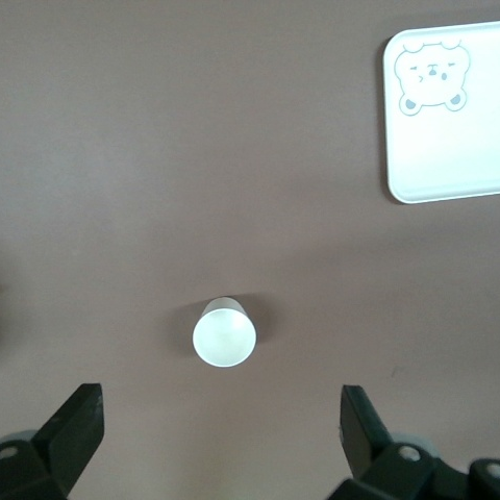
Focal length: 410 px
What forward advance puts the fingertips level with the white cup? Use cm. Just the number.
32.9
Is the arm lined up on the white cup, give or take 3 cm?
no
